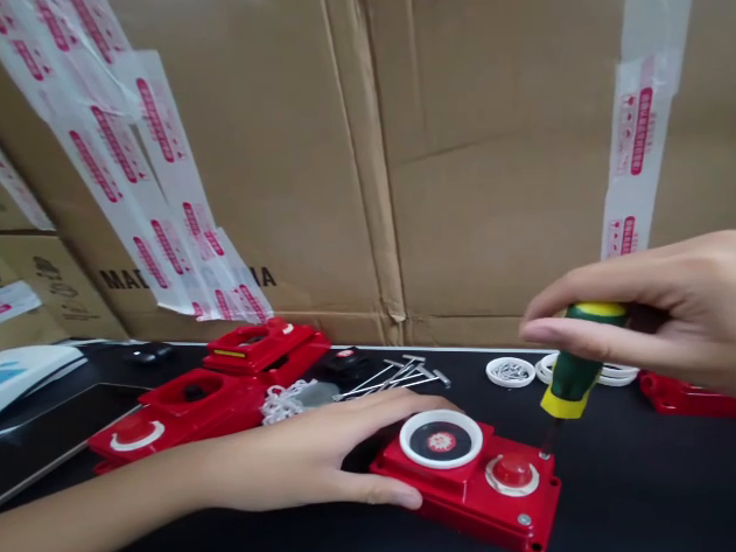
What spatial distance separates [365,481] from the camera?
0.654ft

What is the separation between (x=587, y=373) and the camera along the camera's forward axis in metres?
0.156

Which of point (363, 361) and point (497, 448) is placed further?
point (363, 361)

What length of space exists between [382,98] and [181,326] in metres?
0.435

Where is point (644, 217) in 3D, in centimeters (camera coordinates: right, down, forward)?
(27.2, -7.8, 33.6)

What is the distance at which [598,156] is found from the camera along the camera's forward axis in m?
0.329

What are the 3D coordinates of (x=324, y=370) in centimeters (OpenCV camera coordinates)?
(-4.6, 13.6, 38.9)

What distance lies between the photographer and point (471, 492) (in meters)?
0.188

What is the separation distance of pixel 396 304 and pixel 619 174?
0.288 meters

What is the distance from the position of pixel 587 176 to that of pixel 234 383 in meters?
0.410

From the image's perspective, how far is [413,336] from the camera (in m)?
0.467

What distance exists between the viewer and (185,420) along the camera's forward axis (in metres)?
0.296

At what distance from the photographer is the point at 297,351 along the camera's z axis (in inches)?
17.24

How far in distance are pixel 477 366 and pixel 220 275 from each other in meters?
0.340

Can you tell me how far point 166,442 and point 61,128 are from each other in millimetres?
402

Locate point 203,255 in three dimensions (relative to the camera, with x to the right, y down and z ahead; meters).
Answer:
(-0.187, -0.025, 0.482)

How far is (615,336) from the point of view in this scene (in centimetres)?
12.4

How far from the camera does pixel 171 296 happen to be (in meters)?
0.514

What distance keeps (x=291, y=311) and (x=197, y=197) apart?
0.614 ft
